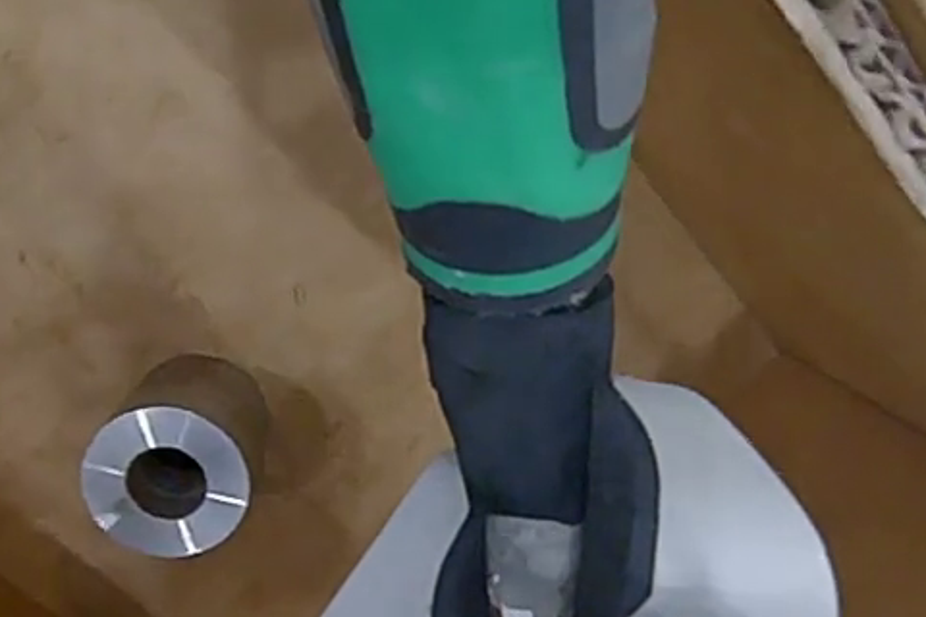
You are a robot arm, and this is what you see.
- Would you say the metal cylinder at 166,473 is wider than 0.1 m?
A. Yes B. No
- B
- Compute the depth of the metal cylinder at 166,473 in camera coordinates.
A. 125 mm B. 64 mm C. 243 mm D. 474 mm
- C
